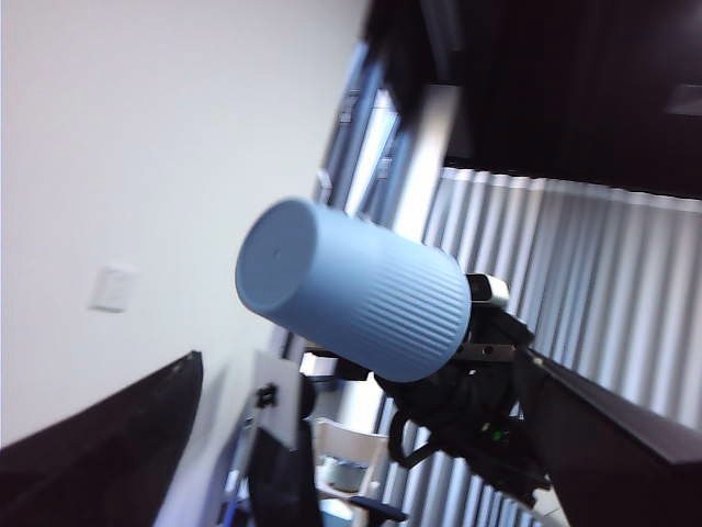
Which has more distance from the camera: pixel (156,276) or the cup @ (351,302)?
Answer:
Pixel (156,276) is deeper.
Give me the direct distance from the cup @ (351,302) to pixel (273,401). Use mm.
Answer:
1311 mm or so.
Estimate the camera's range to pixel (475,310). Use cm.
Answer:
The depth is 34.7 cm.
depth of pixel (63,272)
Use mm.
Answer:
Pixel (63,272) sits about 871 mm away.
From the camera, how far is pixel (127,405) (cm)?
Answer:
Approximately 9.9 cm.
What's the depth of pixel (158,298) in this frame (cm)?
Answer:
Around 108.3 cm.
